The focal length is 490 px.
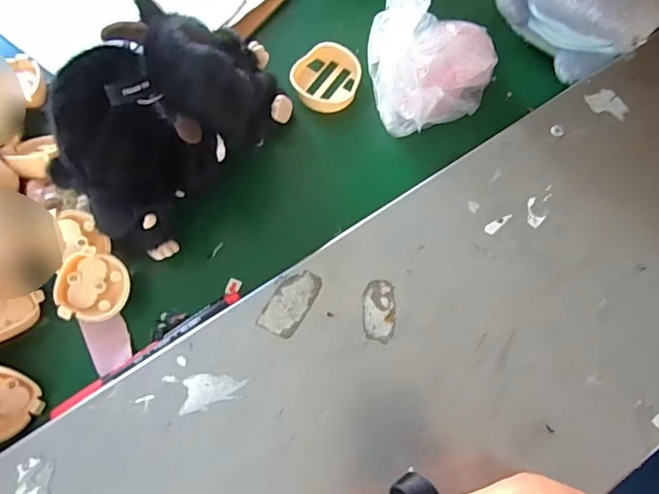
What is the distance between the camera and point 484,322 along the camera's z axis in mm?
329

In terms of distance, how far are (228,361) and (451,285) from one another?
0.529 ft

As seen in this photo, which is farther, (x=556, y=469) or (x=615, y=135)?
(x=615, y=135)

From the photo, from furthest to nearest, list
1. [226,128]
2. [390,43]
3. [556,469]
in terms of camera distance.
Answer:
[390,43] → [226,128] → [556,469]

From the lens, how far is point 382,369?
0.33m

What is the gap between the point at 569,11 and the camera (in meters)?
0.39

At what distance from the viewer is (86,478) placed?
31.4cm

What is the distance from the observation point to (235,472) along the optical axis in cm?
30.9

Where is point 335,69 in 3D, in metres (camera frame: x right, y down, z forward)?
(0.007, -0.155, 0.430)

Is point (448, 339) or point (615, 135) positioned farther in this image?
point (615, 135)

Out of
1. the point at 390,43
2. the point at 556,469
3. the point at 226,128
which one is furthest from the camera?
the point at 390,43

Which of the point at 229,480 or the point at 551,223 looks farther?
the point at 551,223

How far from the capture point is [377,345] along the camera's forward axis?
0.33 meters

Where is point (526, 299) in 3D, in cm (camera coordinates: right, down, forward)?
(14.1, 3.7, 33.3)

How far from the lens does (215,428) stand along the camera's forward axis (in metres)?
0.32

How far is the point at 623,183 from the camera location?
355mm

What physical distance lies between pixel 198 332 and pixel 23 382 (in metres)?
0.12

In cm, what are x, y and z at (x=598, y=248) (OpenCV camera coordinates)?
(20.0, 0.1, 34.2)

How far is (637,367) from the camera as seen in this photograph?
0.31 metres

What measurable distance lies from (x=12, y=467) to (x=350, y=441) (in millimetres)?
209

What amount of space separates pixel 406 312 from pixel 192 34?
0.743 ft

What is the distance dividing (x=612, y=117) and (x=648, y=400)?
217 mm

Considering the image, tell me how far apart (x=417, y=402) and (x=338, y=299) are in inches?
3.44
